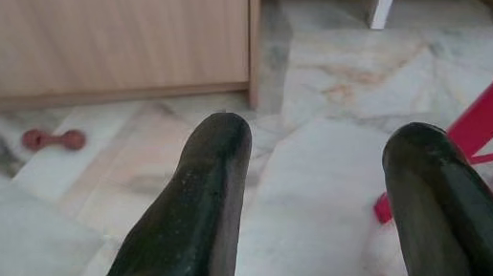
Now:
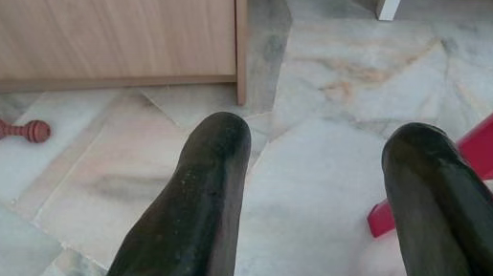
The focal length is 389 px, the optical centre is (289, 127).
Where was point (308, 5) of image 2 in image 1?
[306, 19]
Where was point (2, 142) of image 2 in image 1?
[43, 151]
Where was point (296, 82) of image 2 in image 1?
[300, 87]
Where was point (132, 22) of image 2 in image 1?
[160, 38]
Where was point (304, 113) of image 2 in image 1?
[310, 113]
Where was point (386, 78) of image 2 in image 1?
[381, 80]
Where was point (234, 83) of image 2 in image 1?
[245, 90]
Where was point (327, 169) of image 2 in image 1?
[334, 161]
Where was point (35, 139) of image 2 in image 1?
[73, 147]
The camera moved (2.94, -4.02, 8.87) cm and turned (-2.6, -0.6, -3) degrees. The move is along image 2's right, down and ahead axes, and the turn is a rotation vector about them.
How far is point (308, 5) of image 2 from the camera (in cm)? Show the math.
Match in image 1: (306, 19)
Lens distortion: small
Corrected for the turn = (306, 19) rotated by (2.6, 0.6, 3) degrees = (317, 1)
Shift in x = 317 − 308 = 9 px, too small to triangulate
Depth ≈ 101.9 cm
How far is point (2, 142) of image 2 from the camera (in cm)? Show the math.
Match in image 1: (43, 151)
Lens distortion: small
Corrected for the turn = (43, 151) rotated by (2.6, 0.6, 3) degrees = (48, 121)
Shift in x = 48 − 2 = 46 px
Pixels from centre = 48 − 289 = -241 px
Depth = (focal length × move right − pixels from centre × move ahead) / shift = (389 × 2.94 − (-241) × 8.87) / 46 = (1143.66 − (-2137.67)) / 46 = 3281.33 / 46 = 71.3 cm
